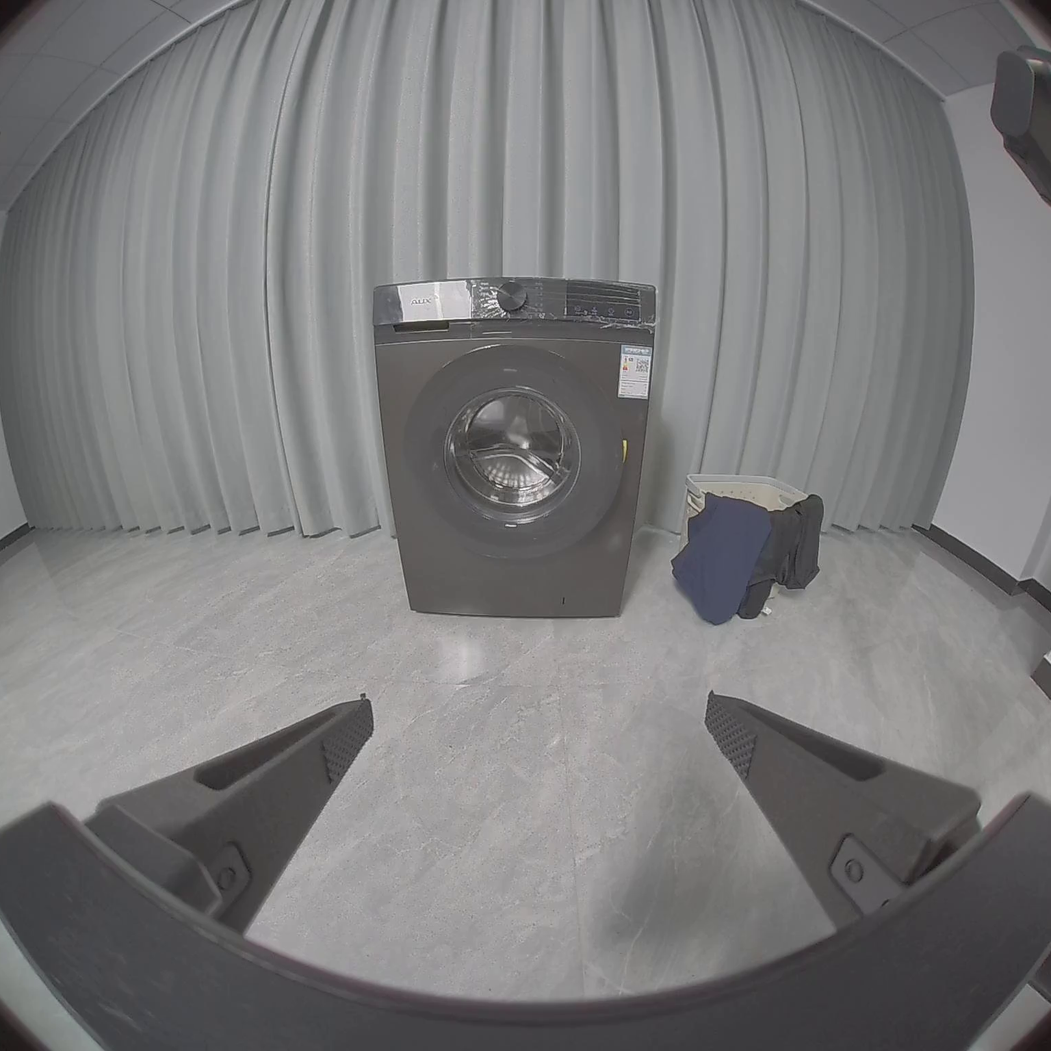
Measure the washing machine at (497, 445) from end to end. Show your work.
Real size ≈ 58.3 cm
Opposite edges: (384, 442), (643, 451)
Size in pixels = √((643 − 384)² + (451 − 442)²) = 259 px
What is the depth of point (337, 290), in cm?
103.5
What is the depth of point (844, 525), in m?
1.482
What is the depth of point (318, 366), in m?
1.106
